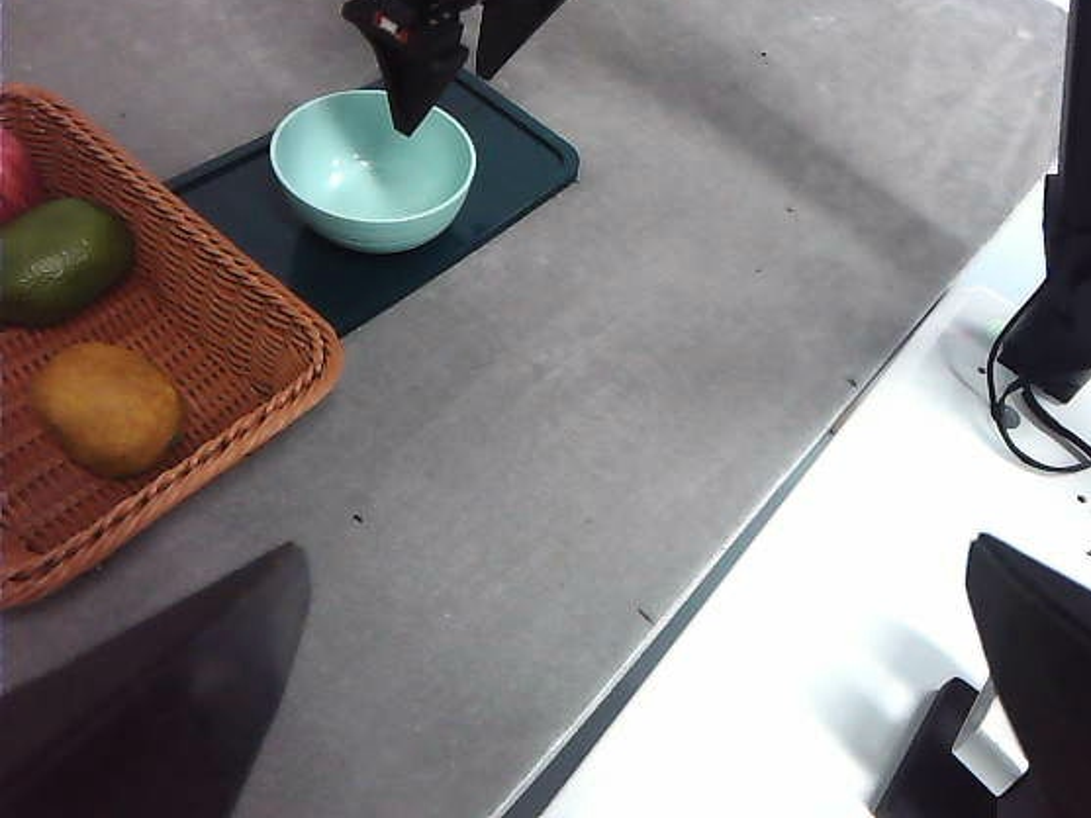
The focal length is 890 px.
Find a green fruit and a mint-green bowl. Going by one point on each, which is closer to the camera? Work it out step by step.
Green fruit: at (59, 257), depth ≈ 46.3 cm
Mint-green bowl: at (375, 173), depth ≈ 60.7 cm
Compare the depths: 46.3 < 60.7
Closer: green fruit
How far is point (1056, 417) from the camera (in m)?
0.60
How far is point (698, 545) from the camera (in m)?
0.50
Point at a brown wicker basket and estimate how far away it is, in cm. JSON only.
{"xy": [218, 339], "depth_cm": 49.4}
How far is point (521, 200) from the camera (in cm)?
63.0
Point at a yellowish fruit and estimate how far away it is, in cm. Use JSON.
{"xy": [108, 409], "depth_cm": 41.9}
